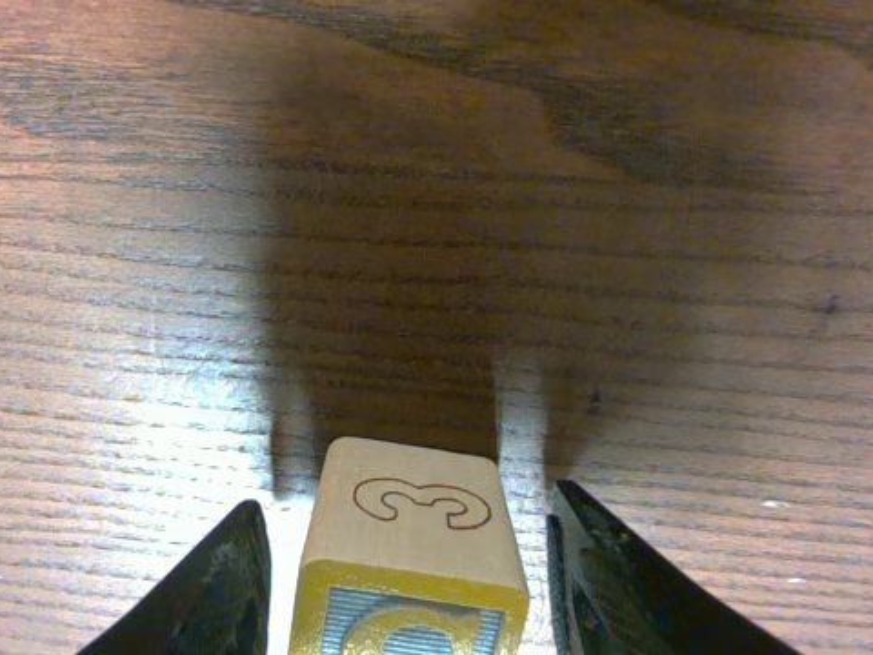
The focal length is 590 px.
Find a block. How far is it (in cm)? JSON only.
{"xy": [411, 588], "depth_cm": 7.3}
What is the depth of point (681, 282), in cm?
9.1
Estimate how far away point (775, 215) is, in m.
0.087
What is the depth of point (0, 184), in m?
0.090
